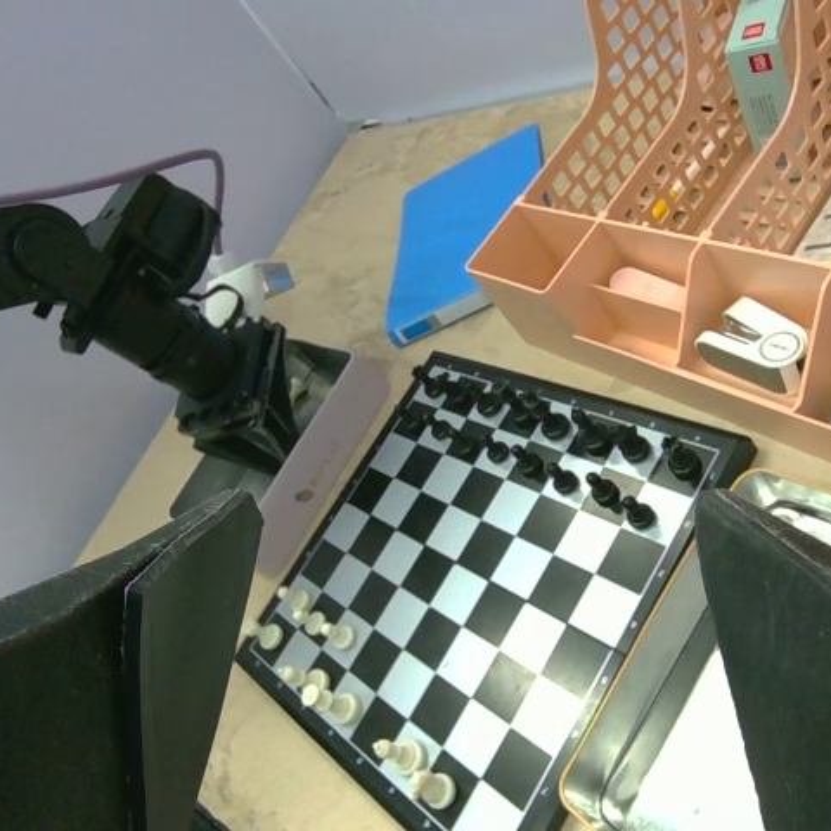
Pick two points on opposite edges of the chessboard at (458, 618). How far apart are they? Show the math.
Physical size ≈ 28.0 cm
Endpoints: (368, 790), (579, 391)
Apparent size = √((579 - 368)² + (790 - 391)²) = 451 px
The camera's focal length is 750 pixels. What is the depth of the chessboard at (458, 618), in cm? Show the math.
Depth = focal length · physical size / apparent size = 750 · 28.0 / 451 = 46.6 cm
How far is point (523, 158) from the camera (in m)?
0.714
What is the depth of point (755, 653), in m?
0.117
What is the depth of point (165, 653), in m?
0.106
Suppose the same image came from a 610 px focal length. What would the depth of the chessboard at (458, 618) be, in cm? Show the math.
Depth = focal length · physical size / apparent size = 610 · 28.0 / 451 = 37.9 cm
